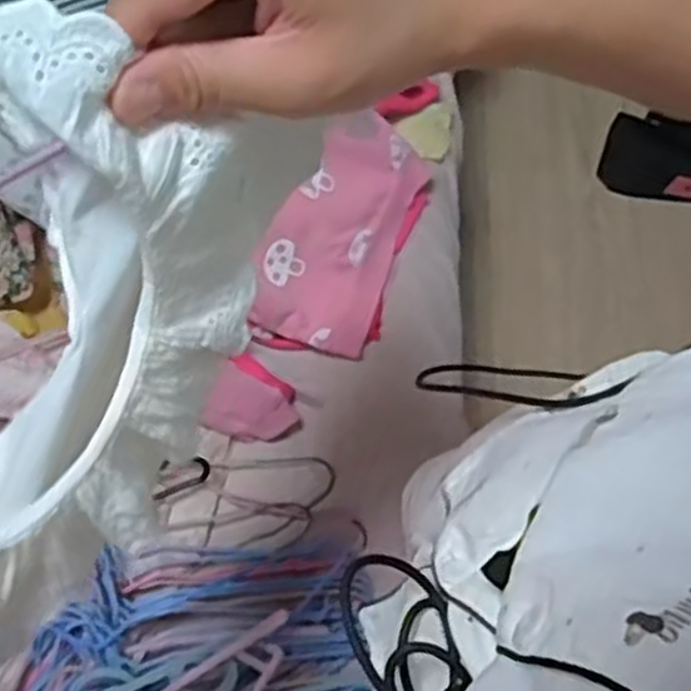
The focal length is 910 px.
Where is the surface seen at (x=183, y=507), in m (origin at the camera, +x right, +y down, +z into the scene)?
(-0.167, 0.167, 0.924)

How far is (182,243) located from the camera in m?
0.33

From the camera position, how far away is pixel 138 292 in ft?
1.10

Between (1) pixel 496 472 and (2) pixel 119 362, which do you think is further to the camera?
(1) pixel 496 472

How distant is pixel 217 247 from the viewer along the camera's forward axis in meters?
0.35

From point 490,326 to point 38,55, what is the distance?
1132 millimetres

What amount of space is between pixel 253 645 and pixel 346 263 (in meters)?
0.40

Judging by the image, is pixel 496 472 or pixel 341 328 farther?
pixel 341 328

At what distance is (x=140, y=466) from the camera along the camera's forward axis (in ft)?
1.22

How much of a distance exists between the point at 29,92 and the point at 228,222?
0.308 feet

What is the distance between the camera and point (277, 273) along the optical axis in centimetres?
95.5

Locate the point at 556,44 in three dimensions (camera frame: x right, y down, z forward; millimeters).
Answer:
(74, -106, 328)

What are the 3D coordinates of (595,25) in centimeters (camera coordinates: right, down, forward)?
(8.7, -11.2, 32.6)

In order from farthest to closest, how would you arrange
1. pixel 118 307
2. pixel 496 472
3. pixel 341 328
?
pixel 341 328, pixel 496 472, pixel 118 307

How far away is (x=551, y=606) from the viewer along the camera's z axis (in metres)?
0.28

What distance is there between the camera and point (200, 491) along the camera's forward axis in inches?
36.78

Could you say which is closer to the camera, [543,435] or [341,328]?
[543,435]

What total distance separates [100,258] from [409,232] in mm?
698

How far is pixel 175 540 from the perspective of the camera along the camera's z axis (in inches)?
35.76

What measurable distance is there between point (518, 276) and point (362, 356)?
46.4 cm

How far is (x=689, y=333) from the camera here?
136.4cm

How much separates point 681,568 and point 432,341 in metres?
0.74

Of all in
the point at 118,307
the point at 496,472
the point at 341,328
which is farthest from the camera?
the point at 341,328
